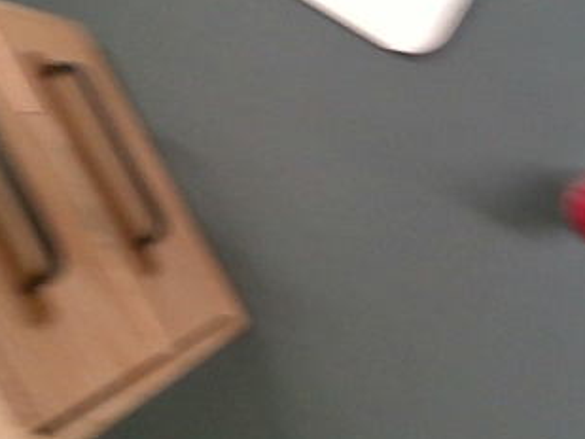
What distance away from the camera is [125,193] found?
61.7 cm

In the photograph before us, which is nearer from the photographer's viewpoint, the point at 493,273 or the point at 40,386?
the point at 40,386

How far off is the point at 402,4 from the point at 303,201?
199 mm

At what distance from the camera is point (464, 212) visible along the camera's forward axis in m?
0.644

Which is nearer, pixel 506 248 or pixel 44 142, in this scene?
pixel 44 142

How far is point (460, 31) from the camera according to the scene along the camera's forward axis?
24.71 inches

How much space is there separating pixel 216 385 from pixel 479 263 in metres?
0.284

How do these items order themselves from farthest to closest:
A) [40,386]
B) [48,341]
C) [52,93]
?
[52,93], [48,341], [40,386]

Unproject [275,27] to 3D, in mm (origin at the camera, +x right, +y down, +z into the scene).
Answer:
(-15, -177, 672)

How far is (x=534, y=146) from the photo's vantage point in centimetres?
62.1

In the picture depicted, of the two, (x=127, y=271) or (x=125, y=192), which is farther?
(x=125, y=192)

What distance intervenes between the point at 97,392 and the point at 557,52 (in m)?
0.452

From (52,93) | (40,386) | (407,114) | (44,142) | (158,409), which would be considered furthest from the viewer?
(158,409)

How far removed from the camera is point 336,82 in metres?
0.663

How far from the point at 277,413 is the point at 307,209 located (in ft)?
0.666

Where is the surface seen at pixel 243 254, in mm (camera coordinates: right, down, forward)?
(-46, 33, 707)

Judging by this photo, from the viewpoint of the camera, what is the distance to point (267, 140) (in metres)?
0.687

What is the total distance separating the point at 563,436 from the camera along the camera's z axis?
25.25 inches

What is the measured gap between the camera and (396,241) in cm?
66.4

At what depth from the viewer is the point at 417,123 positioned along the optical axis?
64.7 centimetres

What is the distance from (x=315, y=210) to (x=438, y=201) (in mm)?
114

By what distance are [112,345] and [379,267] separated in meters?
0.268

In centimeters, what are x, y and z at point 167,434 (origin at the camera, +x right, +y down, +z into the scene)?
(-12.6, 21.8, 75.0)
